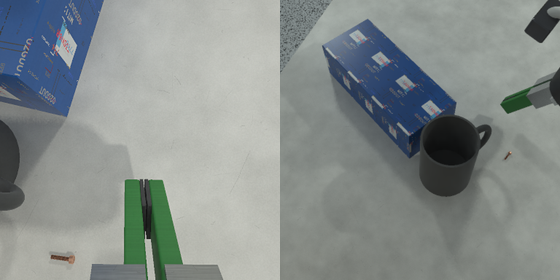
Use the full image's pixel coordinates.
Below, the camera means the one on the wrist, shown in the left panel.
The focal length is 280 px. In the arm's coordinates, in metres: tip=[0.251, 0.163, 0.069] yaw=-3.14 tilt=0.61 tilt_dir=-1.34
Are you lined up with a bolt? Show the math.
Bolt: at (63, 258)
Where the gripper would land if lowered vertically: (148, 195)
Offset right in the image ≈ -0.059 m
Offset up in the image ≈ -0.043 m
Image right, in the arm's axes = (cos(yaw), sin(yaw)) = (cos(-3.14), sin(-3.14)) = (-1.000, -0.002)
Image up, in the arm's axes = (-sin(yaw), cos(yaw)) = (0.002, -1.000)
Move = offset right × image right + offset up × image up = -0.059 × (-1.000, -0.002) + (-0.043) × (0.002, -1.000) = (0.059, 0.043) m
New position = tip + move = (0.251, 0.163) + (0.059, 0.043) = (0.310, 0.206) m
Length of the move = √(0.059² + 0.043²) = 0.073 m
Lined up (within 0.02 m)? 0.073 ≥ 0.02, so no
